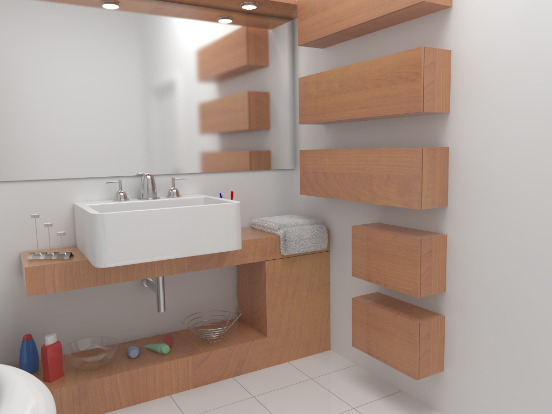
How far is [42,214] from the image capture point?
2265 mm

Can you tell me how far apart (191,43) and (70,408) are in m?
1.86

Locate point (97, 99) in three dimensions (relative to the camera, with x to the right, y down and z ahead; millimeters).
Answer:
(-870, -525, 2335)

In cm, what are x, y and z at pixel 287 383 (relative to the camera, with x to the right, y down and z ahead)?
(6, 88, 239)

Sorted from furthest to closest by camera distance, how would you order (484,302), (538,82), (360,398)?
(360,398), (484,302), (538,82)

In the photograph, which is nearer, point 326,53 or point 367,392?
point 367,392

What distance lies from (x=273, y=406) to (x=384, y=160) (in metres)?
1.21

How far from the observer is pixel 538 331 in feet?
5.50

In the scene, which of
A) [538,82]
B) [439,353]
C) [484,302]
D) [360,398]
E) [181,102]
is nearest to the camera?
[538,82]

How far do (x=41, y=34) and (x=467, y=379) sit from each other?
7.85ft

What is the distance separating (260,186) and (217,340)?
35.9 inches

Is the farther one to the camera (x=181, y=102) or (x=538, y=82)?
(x=181, y=102)

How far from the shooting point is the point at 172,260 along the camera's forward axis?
2237 mm

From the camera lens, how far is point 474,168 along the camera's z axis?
1850 millimetres

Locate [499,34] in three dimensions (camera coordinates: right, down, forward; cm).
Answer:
(80, -62, 171)

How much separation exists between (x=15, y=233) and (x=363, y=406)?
70.1 inches

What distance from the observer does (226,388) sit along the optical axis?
2344mm

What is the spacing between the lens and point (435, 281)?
1.98m

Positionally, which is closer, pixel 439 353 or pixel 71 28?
pixel 439 353

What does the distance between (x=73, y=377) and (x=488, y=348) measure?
176cm

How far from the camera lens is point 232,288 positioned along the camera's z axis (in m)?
2.82

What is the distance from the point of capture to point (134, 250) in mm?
1954

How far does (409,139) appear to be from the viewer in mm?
2123
